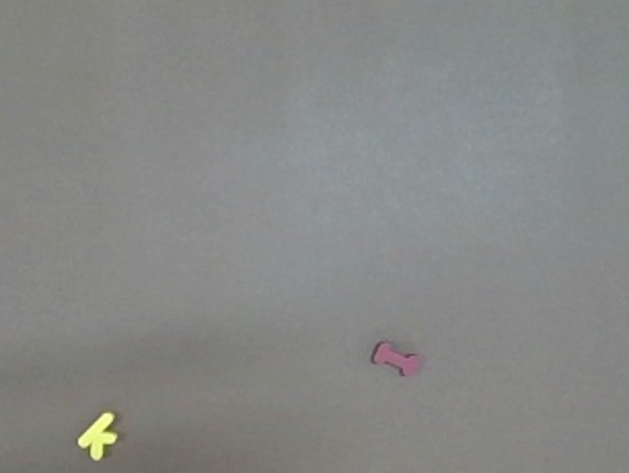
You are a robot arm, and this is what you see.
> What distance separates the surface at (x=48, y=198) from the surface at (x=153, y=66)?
12.2 cm.
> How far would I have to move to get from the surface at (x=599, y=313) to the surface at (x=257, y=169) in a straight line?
27.3 cm.
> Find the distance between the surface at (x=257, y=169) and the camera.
58.5 cm.
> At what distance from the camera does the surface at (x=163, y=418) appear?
58.1 cm.
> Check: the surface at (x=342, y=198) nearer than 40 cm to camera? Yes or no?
No.
